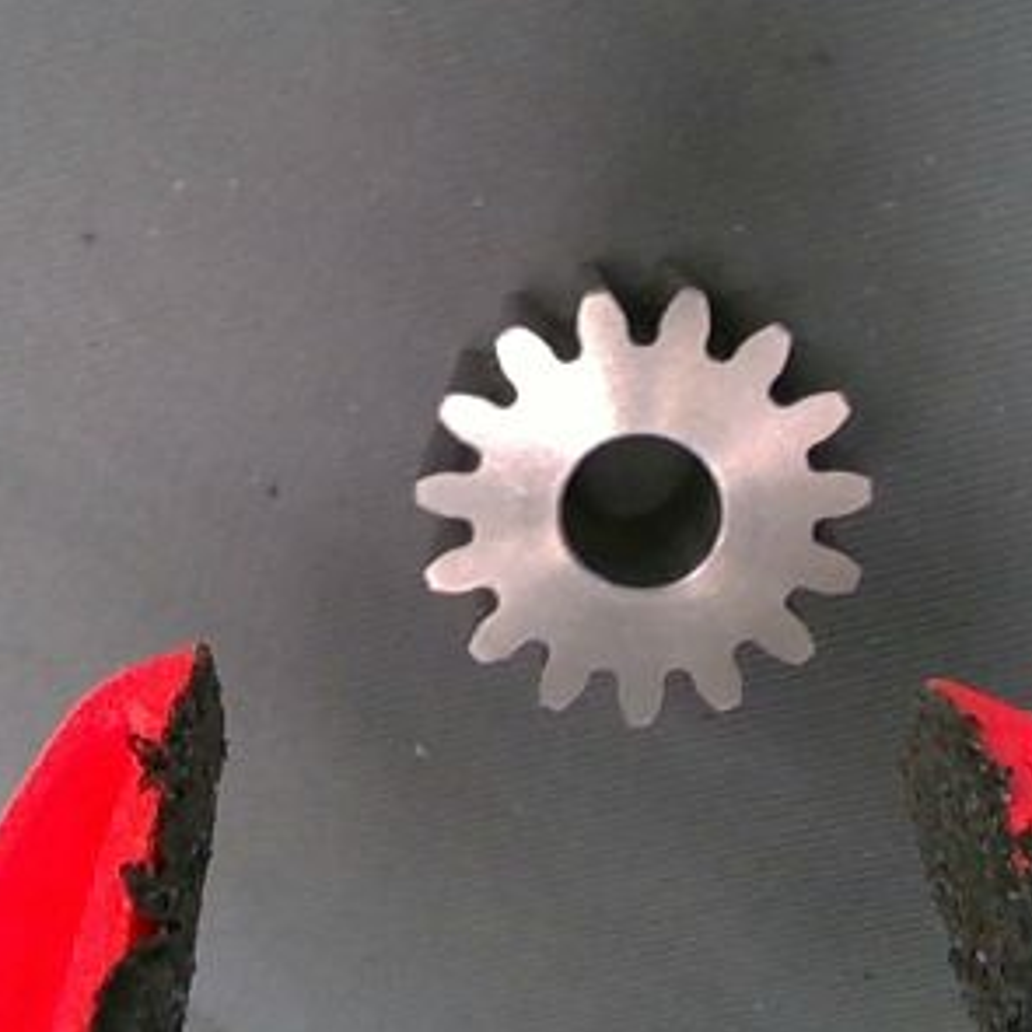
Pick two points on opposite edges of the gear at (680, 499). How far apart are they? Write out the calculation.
Actual span ~ 4.0 cm
Edge pixels: (470, 527), (862, 476)
Span in pixels = sqrt((862 - 470)**2 + (527 - 476)**2) = 395 px
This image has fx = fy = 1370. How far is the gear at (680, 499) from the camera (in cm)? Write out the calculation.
Distance = focal length * actual span / span in pixels = 1370 * 4.0 / 395 = 13.9 cm
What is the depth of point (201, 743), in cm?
8.9
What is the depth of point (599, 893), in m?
0.160
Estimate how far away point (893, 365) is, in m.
0.145
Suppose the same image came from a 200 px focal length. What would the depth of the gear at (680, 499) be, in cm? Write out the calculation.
Distance = focal length * actual span / span in pixels = 200 * 4.0 / 395 = 2.0 cm
